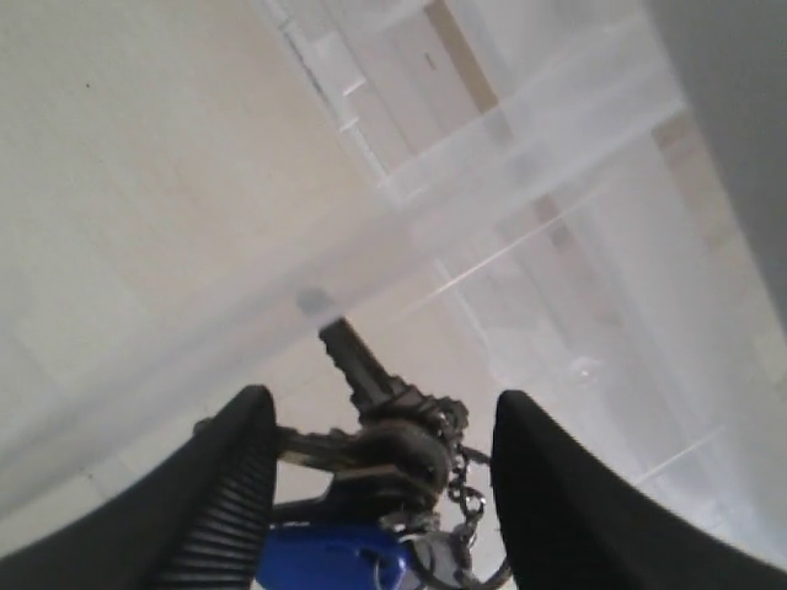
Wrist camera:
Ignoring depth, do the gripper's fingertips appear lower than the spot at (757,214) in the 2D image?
Yes.
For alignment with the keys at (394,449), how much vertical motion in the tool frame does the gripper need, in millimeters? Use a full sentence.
In the wrist view, the vertical jog that puts the tool tip in line with the keys at (394,449) is 7 millimeters down.
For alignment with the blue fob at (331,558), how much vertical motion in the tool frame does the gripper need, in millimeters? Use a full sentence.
In the wrist view, the vertical jog that puts the tool tip in line with the blue fob at (331,558) is 26 millimeters down.
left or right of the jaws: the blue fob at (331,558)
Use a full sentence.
To reach the blue fob at (331,558), the hand has to go left.
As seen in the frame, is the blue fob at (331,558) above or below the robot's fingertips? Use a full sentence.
The blue fob at (331,558) appears below the robot's fingertips in the frame.
